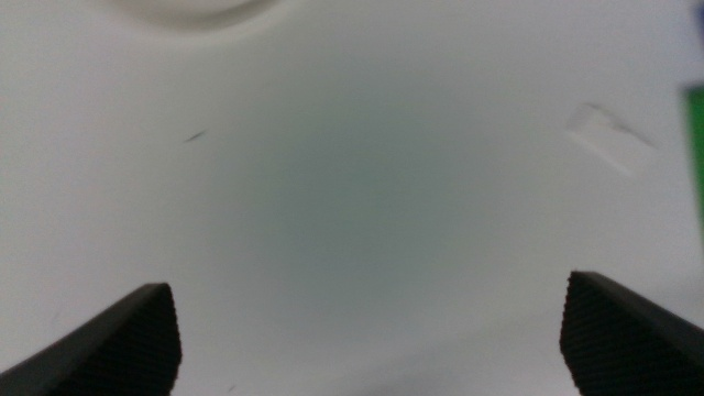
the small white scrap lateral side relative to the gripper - Right
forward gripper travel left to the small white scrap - 211 mm
